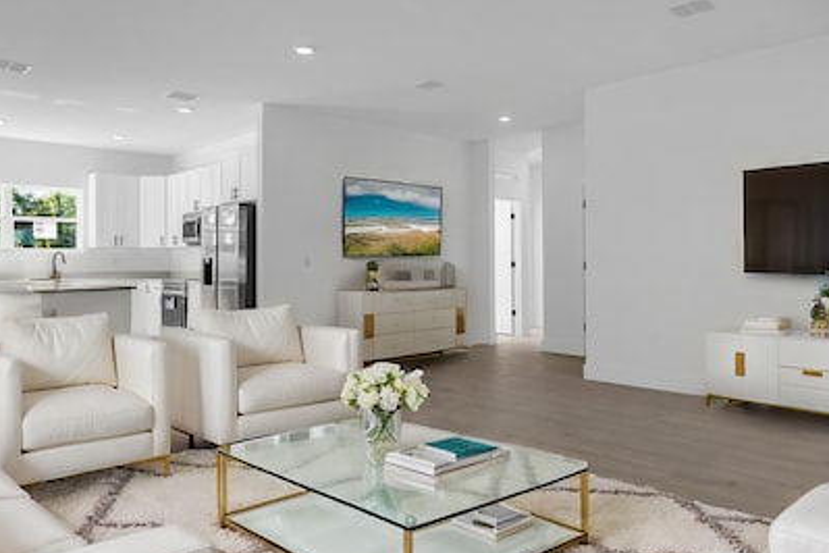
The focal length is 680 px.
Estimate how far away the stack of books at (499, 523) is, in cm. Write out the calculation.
Edge pixels: (453, 522), (533, 518)
True size ~ 30.7 cm
Size in pixels = sqrt((533 - 453)**2 + (522 - 518)**2) = 80 px
Depth = focal length * true size / size in pixels = 680 * 30.7 / 80 = 260.9 cm
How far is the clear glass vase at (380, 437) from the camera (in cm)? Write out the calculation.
Edge pixels: (380, 412), (380, 464)
True size ~ 21.5 cm
Size in pixels = 464 - 412 = 52 px
Depth = focal length * true size / size in pixels = 680 * 21.5 / 52 = 281.2 cm
